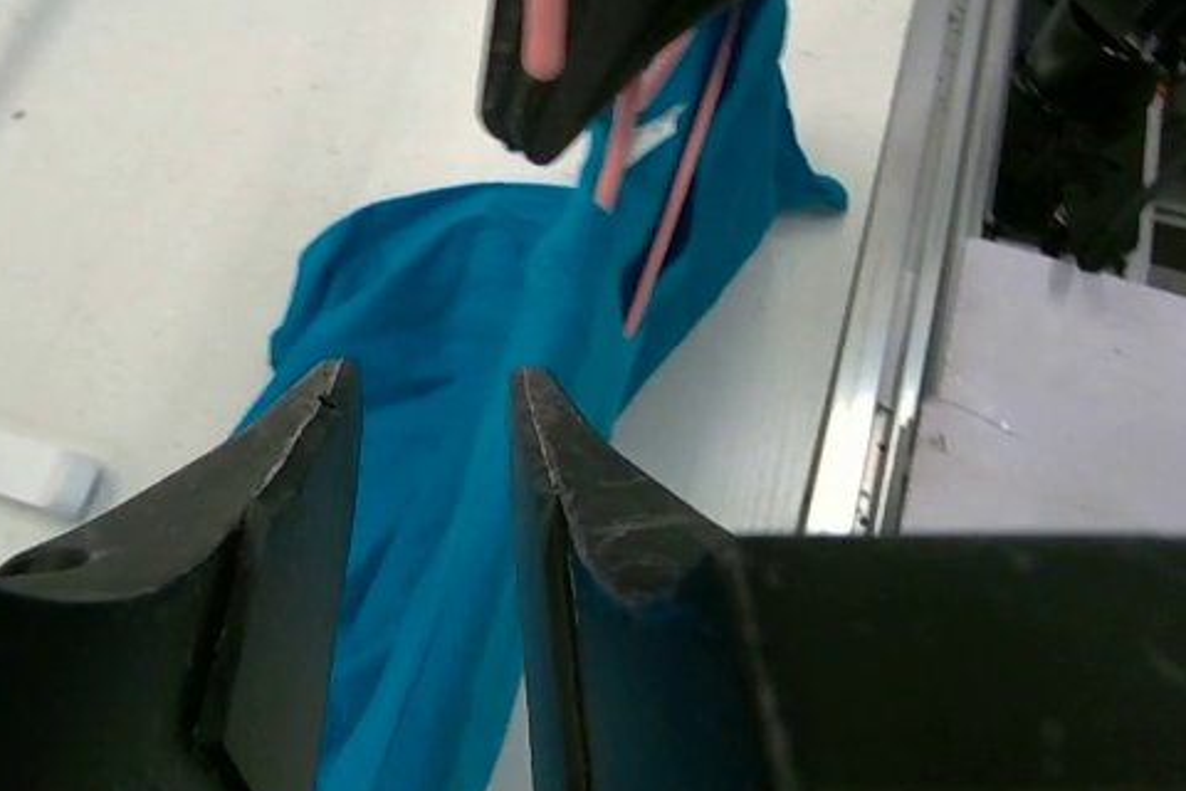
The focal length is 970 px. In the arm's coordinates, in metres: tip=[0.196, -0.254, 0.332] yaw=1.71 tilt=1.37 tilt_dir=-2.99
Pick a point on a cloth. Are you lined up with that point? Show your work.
Cloth: at (448, 290)
Where the gripper would land, going straight down: (471, 498)
Error right in the image: about -0.033 m
Error up in the image: about 0.167 m
Image right, in the arm's axes = (cos(yaw), sin(yaw)) = (cos(1.71), sin(1.71)) = (-0.139, 0.990)
Image up, in the arm's axes = (-sin(yaw), cos(yaw)) = (-0.990, -0.139)
Move = error right * image right + error up * image up = -0.033 * (-0.139, 0.990) + 0.167 * (-0.990, -0.139) = (-0.161, -0.056) m
Goal = tip + move = (0.196, -0.254) + (-0.161, -0.056) = (0.035, -0.310) m
Distance to move = sqrt((-0.161)^2 + (-0.056)^2) = 0.170 m
Lined up (within 0.02 m)? 0.170 >= 0.02, so no
